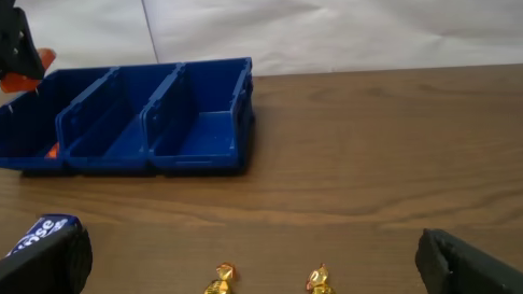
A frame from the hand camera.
Question: Work out how the tool tip must move in its own frame to touch the gold-wrapped candy located at (317, 287).
Answer: Right by 0.042 m / down by 0.155 m / forward by 0.097 m.

